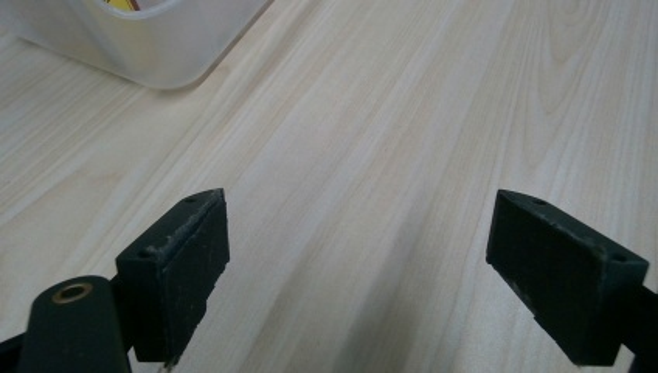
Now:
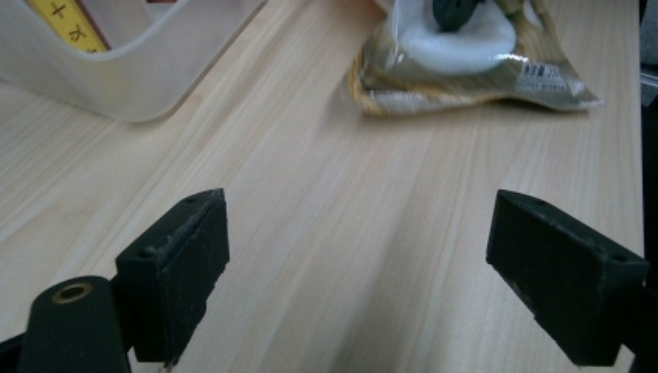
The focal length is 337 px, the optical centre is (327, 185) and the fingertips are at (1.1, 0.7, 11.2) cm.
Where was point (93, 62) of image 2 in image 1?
[125, 20]
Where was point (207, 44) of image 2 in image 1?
[237, 13]
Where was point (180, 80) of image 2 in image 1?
[209, 48]
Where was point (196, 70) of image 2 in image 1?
[225, 40]
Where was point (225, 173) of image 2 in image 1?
[253, 143]
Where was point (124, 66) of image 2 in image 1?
[155, 27]
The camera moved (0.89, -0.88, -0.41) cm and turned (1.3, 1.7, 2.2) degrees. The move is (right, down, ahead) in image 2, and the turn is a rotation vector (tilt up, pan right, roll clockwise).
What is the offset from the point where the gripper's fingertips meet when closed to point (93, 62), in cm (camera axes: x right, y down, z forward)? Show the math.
Same point in image 1: (125, 20)
Lens distortion: small
Without the rotation = (125, 20) rotated by (-1.3, -1.7, -2.2) degrees = (107, 34)
Parallax in y = 34 - 62 = -28 px
Pixels from centre = 34 - 185 = -151 px
Depth = (focal length · move down - pixels from centre · move ahead) / parallax = (337 · (-0.88) - (-151) · (-0.41)) / (-28) = (-296.56 - 61.91) / (-28) = -358.47 / (-28) = 12.8 cm
Right of the camera = (x - centre x) · depth / focal length = (93 - 327) · 12.8 / 337 = -8.9 cm
Down from the camera = (y - centre y) · depth / focal length = (62 - 185) · 12.8 / 337 = -4.7 cm
Offset = (right, down, depth) - fingertips = (-8.9, -4.7, 12.8) - (1.1, 0.7, 11.2) = (-10.0, -5.4, 1.6) cm
Between the fingers? no
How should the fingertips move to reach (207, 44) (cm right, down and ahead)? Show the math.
Same point in image 1: (237, 13)
Lens distortion: small
Without the rotation = (237, 13) rotated by (-1.3, -1.7, -2.2) degrees = (221, 25)
Parallax in y = 25 - 44 = -19 px
Pixels from centre = 25 - 185 = -160 px
Depth = (focal length · move down - pixels from centre · move ahead) / parallax = (337 · (-0.88) - (-160) · (-0.41)) / (-19) = (-296.56 - 65.6) / (-19) = -362.16 / (-19) = 19.1 cm
Right of the camera = (x - centre x) · depth / focal length = (207 - 327) · 19.1 / 337 = -6.8 cm
Down from the camera = (y - centre y) · depth / focal length = (44 - 185) · 19.1 / 337 = -8.0 cm
Offset = (right, down, depth) - fingertips = (-6.8, -8.0, 19.1) - (1.1, 0.7, 11.2) = (-7.9, -8.7, 7.9) cm
Between the fingers? no
